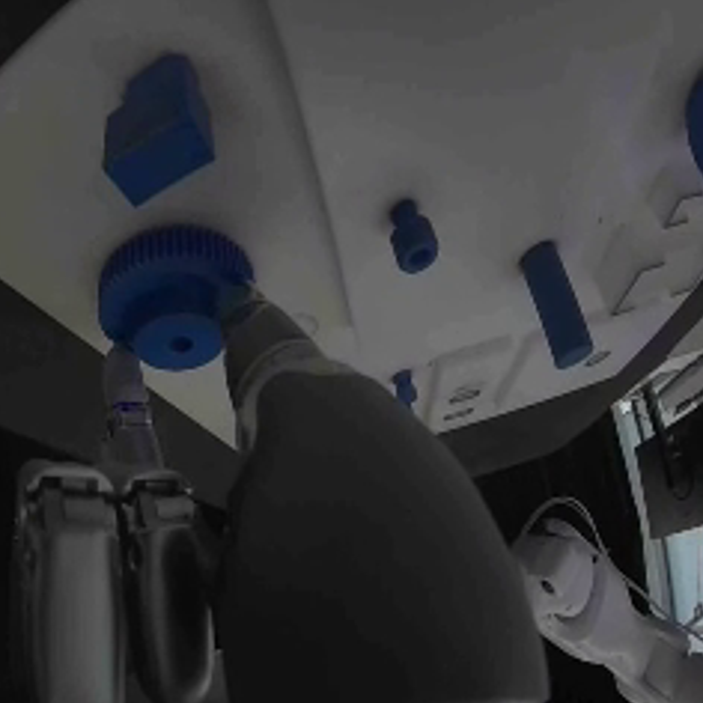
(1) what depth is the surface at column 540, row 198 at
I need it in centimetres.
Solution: Around 13.8 cm.
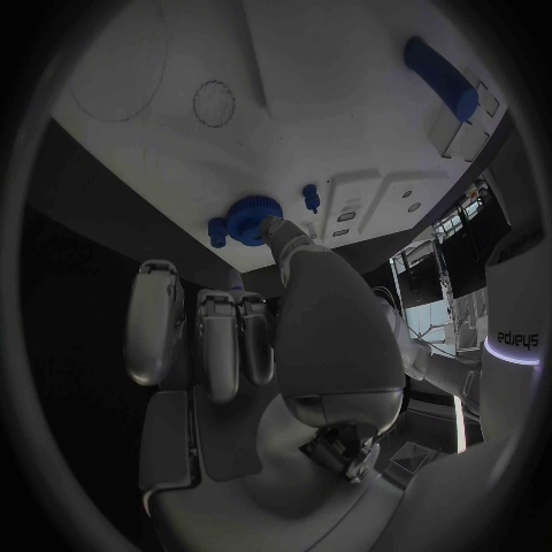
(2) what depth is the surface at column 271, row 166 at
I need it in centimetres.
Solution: Around 10.8 cm.
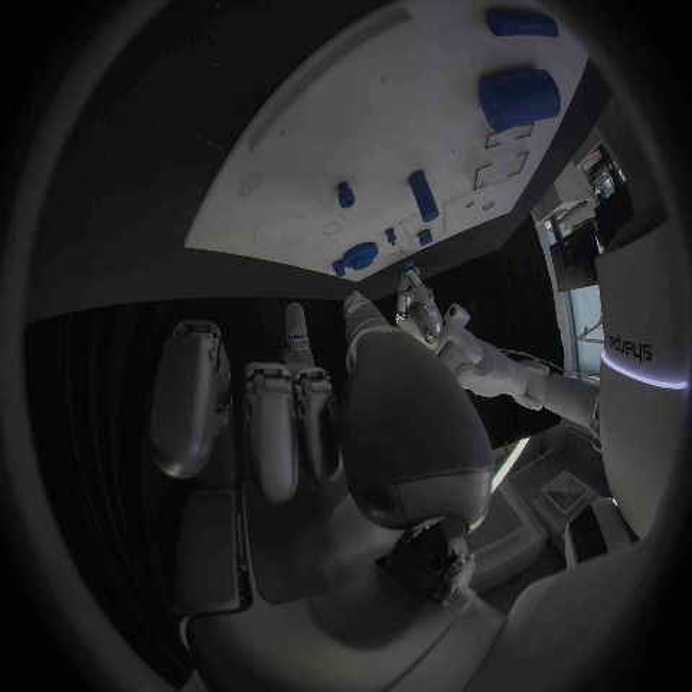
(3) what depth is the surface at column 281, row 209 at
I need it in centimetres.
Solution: Around 16.1 cm.
